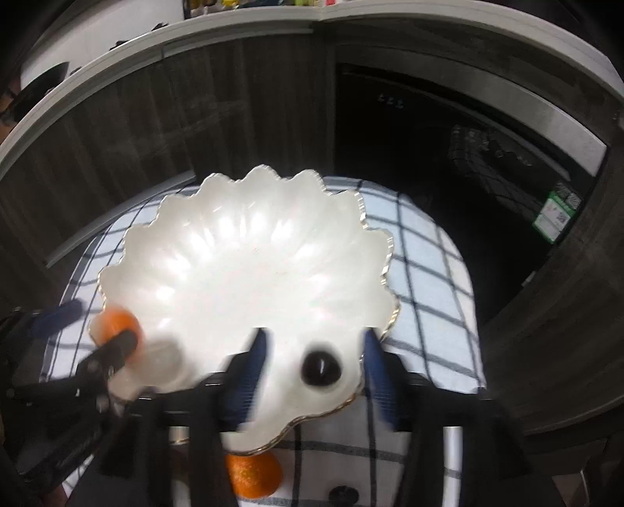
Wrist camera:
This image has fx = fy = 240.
**Estimate, in the real 3D scene, the distance from pixel (346,207) to the dark round fruit at (321,369). Measure in centimetres. Just the number.**
14.9

**Please determine how far apart pixel (231,456) and pixel (404,228) are. Measure in centimetres. Just the number.**
29.7

**Between pixel (254,238) and pixel (241,98), how far is it, in centimetres? Just the number.**
42.6

